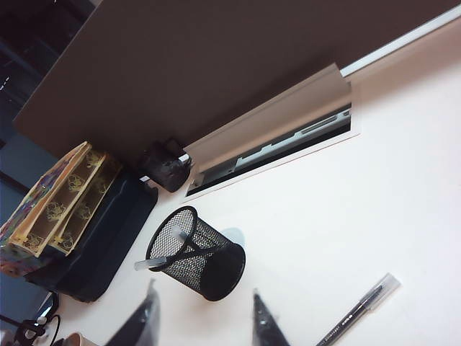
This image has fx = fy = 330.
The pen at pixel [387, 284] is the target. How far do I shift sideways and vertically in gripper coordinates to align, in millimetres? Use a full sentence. Aligning the claw with the pen at pixel [387, 284] in the tool frame takes 141mm to the right and 154mm down.
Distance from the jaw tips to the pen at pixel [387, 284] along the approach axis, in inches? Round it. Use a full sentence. The approach depth from the fingertips to the pen at pixel [387, 284] is about 5in.
